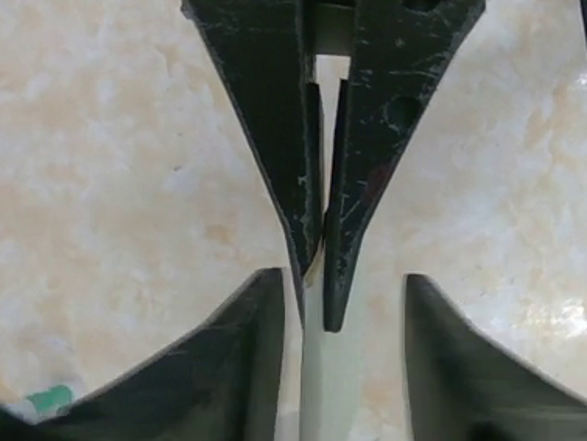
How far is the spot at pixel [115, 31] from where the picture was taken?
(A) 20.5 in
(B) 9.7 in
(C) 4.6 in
A
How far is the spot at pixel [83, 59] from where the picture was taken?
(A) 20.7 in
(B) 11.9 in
A
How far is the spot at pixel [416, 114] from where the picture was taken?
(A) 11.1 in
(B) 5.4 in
B
